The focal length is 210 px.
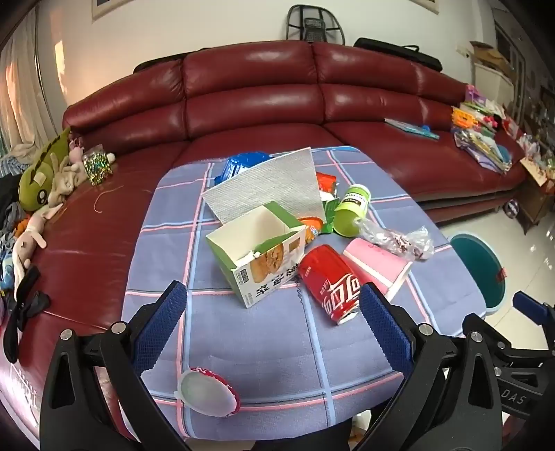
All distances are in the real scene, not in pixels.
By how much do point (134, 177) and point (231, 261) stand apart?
0.673 meters

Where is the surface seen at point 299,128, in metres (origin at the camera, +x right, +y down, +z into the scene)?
(0.134, -0.453, 0.921)

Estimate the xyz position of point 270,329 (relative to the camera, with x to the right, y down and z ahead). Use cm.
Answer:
(-0.1, 13.0, 24.3)

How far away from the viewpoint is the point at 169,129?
0.935 meters

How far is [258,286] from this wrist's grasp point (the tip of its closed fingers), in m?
0.122

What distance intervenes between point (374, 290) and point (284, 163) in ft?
0.576

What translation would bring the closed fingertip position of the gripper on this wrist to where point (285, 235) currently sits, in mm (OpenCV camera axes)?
(16, -24, 92)

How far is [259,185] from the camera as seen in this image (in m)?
0.246

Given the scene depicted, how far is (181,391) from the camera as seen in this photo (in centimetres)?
16.4

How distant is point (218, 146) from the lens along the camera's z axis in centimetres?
81.6

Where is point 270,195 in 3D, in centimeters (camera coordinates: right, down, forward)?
(-0.2, -3.6, 25.9)

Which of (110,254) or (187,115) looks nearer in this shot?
(110,254)

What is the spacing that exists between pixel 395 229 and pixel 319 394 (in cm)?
30.5

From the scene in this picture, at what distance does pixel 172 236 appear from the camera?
14.70 inches

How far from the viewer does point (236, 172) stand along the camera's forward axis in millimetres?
340

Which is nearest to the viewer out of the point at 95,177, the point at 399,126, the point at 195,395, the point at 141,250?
the point at 195,395

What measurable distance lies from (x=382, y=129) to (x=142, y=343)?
1142 millimetres

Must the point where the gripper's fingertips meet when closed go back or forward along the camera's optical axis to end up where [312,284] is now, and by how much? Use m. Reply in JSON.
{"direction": "forward", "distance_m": 0.121}

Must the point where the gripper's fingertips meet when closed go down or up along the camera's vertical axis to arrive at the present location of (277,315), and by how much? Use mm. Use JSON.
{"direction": "down", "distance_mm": 82}

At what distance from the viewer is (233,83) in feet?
2.990

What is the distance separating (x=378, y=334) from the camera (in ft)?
0.264

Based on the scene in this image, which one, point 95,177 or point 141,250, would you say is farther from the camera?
point 95,177

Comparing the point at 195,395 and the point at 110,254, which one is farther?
the point at 110,254

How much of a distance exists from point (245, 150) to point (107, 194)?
534 millimetres

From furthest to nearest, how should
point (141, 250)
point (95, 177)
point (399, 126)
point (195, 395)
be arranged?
1. point (399, 126)
2. point (95, 177)
3. point (141, 250)
4. point (195, 395)

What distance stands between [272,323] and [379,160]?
684mm

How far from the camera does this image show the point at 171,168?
71.7 centimetres
